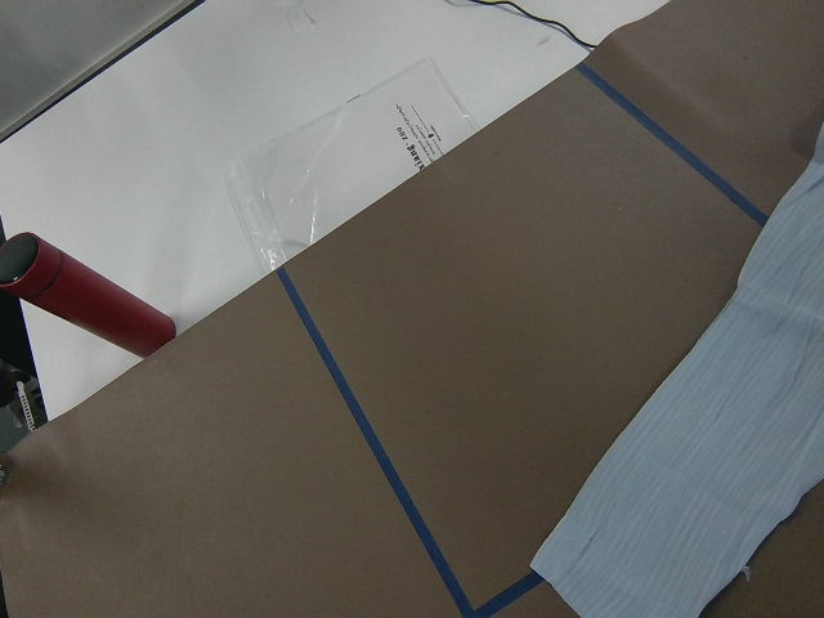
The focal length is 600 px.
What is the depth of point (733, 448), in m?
0.47
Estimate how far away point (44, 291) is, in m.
0.62
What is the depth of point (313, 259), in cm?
65.4
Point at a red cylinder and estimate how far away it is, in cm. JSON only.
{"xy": [39, 273], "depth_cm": 61.2}
